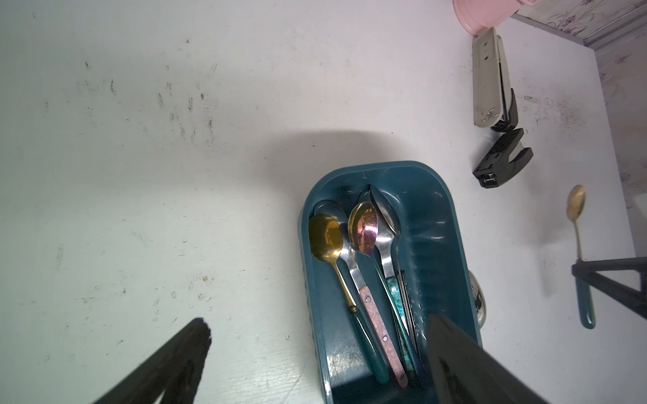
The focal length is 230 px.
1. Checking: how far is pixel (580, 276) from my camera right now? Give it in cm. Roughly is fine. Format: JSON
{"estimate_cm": 31}
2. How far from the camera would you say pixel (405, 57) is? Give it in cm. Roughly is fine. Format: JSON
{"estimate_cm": 33}
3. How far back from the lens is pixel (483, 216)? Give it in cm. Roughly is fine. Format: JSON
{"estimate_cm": 34}
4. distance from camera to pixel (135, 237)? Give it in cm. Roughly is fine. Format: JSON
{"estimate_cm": 20}
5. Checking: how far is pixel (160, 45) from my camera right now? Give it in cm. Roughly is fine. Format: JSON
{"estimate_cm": 22}
